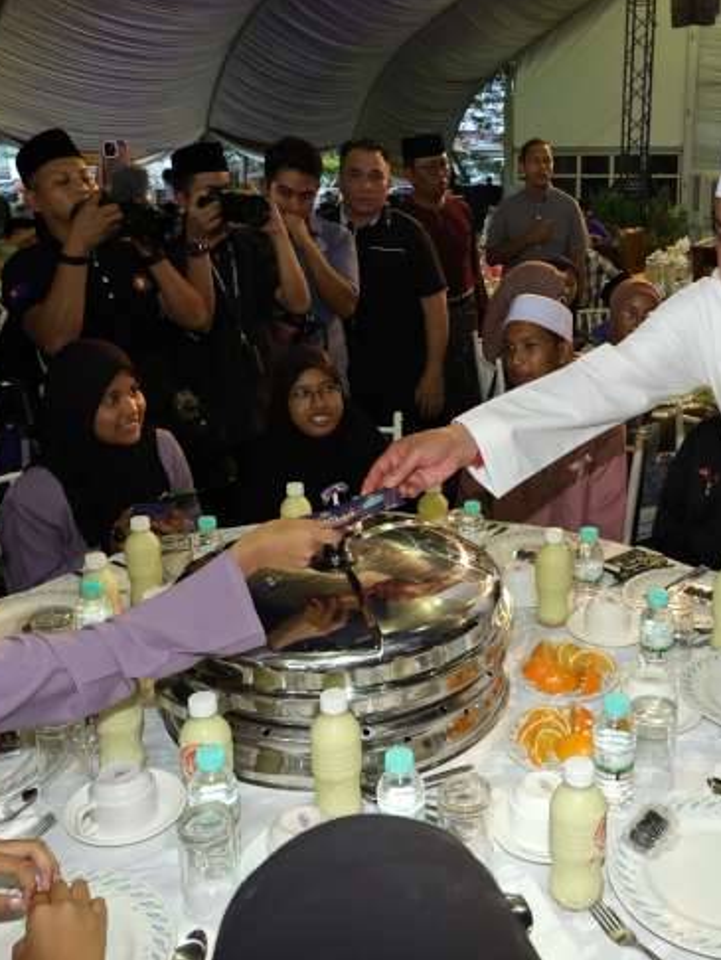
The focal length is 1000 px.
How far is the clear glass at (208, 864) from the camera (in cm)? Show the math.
Edges: (205, 802), (216, 925)
True span ≈ 18.1 cm
Span in pixels = √((216 - 205)² + (925 - 802)²) = 123 px
Depth = focal length · true span / span in pixels = 1000 · 18.1 / 123 = 147.2 cm
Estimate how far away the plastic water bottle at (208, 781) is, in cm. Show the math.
Edges: (195, 746), (234, 820)
True span ≈ 13.2 cm
Span in pixels = √((234 - 195)² + (820 - 746)²) = 84 px
Depth = focal length · true span / span in pixels = 1000 · 13.2 / 84 = 157.1 cm
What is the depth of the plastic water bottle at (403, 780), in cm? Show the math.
Edges: (402, 743), (402, 816)
True span ≈ 11.1 cm
Span in pixels = 816 - 743 = 73 px
Depth = focal length · true span / span in pixels = 1000 · 11.1 / 73 = 152.1 cm
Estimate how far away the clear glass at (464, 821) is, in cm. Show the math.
Edges: (474, 773), (476, 855)
True span ≈ 13.3 cm
Span in pixels = √((476 - 474)² + (855 - 773)²) = 82 px
Depth = focal length · true span / span in pixels = 1000 · 13.3 / 82 = 162.2 cm
